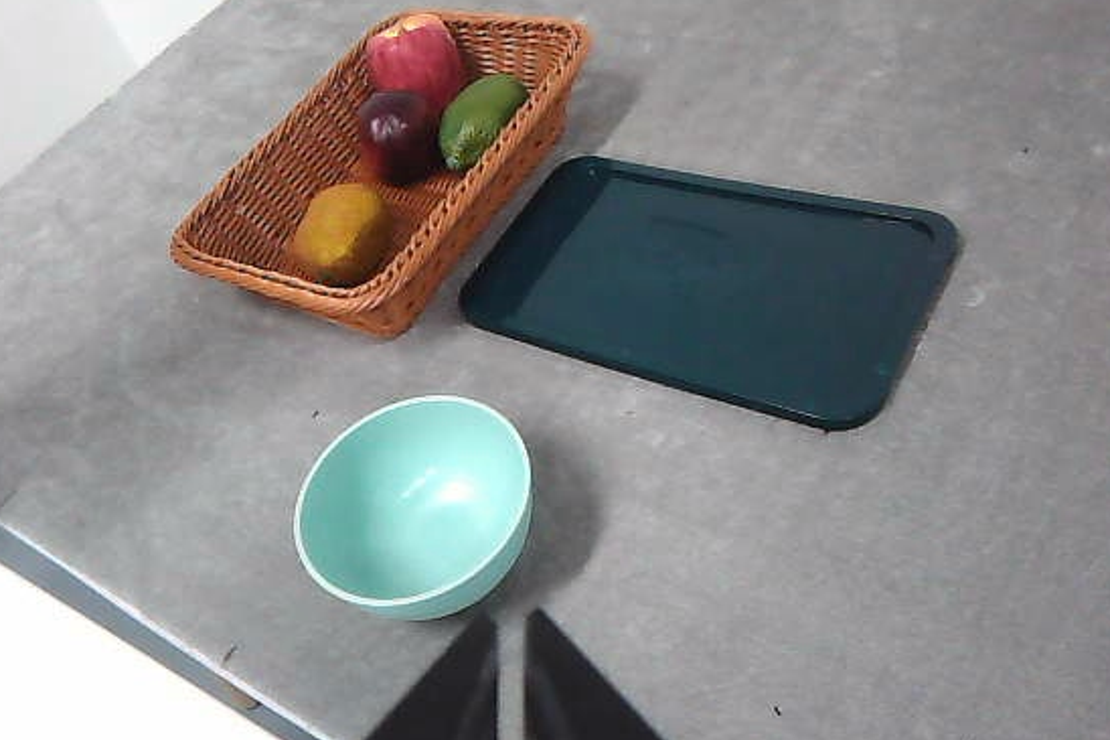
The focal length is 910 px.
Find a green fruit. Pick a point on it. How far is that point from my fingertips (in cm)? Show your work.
Where the fingertips would meet: pixel (514, 642), depth ≈ 12.3 cm
Green fruit: pixel (485, 120), depth ≈ 61.6 cm
Forward = object depth - fingertip depth = 61.6 - 12.3 = 49.3 cm
Right of the fingertips ≈ -1.6 cm
Down from the fingertips ≈ -23.4 cm
Distance = sqrt(forward^2 + right^2 + down^2) = sqrt(49.3^2 + (-1.6)^2 + (-23.4)^2) = 54.6 cm
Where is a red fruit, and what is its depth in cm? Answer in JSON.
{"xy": [414, 59], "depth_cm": 66.1}
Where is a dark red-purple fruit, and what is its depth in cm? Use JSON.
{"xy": [391, 136], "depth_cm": 63.1}
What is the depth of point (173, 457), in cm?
57.5
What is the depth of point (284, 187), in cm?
66.5
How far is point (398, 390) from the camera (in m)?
0.564
